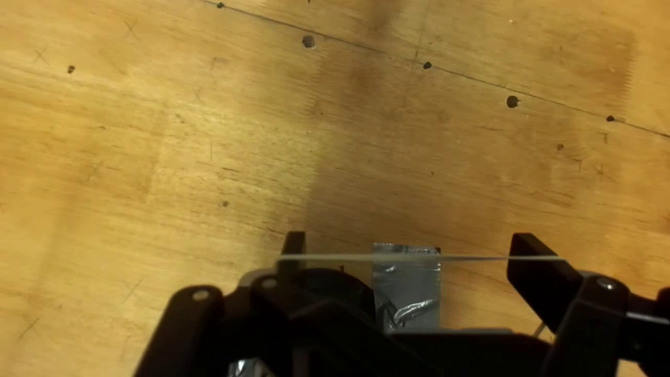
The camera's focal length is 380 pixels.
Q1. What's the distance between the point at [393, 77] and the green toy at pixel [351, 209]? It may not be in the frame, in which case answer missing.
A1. missing

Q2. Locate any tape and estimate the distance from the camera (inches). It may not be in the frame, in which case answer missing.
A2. [408, 288], 10.6 inches

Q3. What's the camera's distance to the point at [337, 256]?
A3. Around 10.5 inches.

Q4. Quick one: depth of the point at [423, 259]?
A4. Around 10.7 inches.

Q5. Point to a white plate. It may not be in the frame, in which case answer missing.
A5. missing

